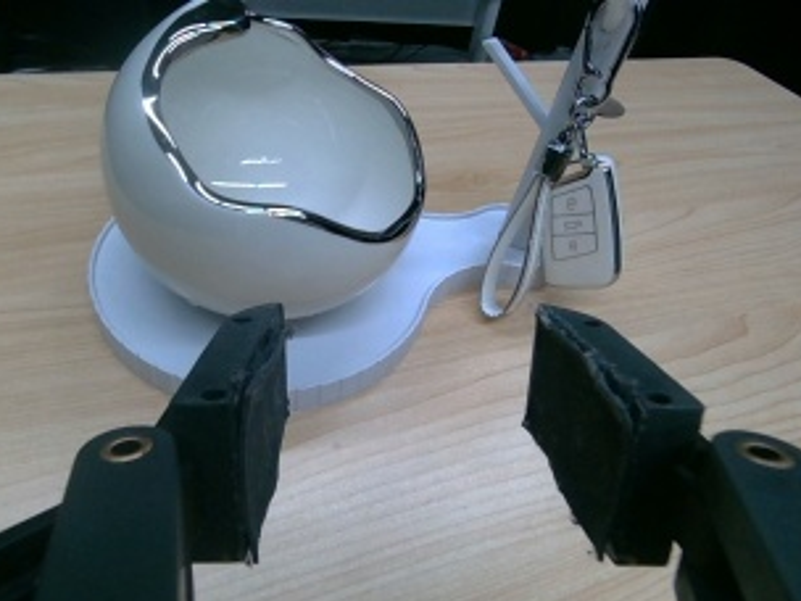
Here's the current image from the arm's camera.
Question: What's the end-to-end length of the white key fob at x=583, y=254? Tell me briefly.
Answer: 0.062 m, roughly.

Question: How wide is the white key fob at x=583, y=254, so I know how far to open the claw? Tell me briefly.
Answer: The white key fob at x=583, y=254: about 0.033 m.

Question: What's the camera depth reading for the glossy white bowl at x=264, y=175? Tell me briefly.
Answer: 0.285 m.

